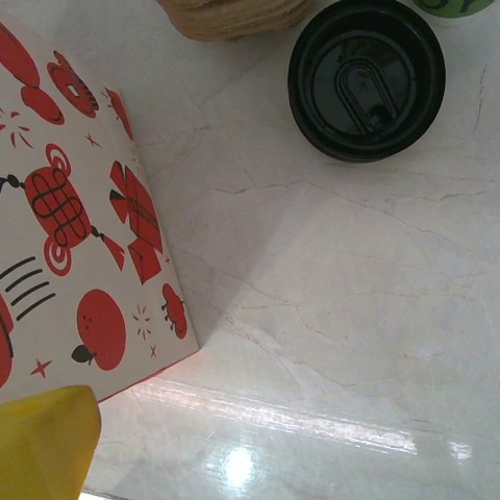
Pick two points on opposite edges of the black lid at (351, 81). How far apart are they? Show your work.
Physical size: about 9.2 cm
Opposite edges: (288, 81), (445, 81)
Apparent size = 445 - 288 = 157 px
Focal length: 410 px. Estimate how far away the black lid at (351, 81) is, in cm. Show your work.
Depth = focal length * physical size / apparent size = 410 * 9.2 / 157 = 24.0 cm
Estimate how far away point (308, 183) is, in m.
0.283
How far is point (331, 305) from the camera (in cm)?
27.7
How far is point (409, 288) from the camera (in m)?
0.268
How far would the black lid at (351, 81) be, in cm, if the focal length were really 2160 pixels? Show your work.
Depth = focal length * physical size / apparent size = 2160 * 9.2 / 157 = 126.6 cm
